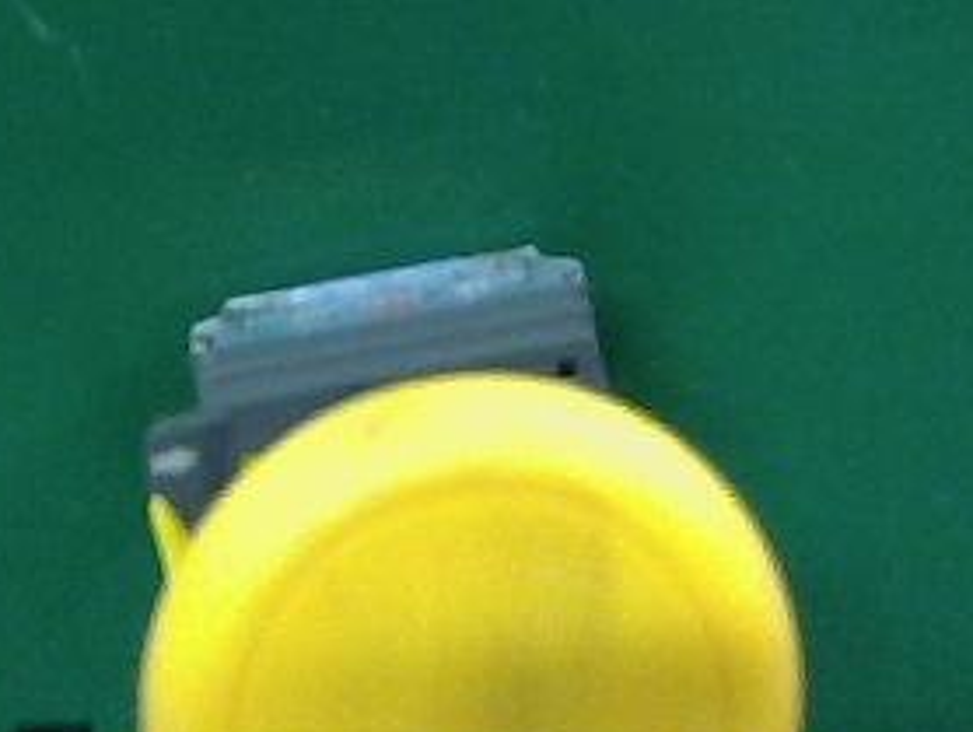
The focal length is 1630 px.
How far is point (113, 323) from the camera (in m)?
0.158
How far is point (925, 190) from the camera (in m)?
0.164
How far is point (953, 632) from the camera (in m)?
0.169
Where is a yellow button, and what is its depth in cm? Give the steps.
Location: (474, 688)
Opposite edges: (141, 689), (799, 689)
Size in pixels = 799 − 141 = 658 px
Real size ≈ 5.3 cm
Distance = focal length × real size / size in pixels = 1630 × 5.3 / 658 = 13.1 cm
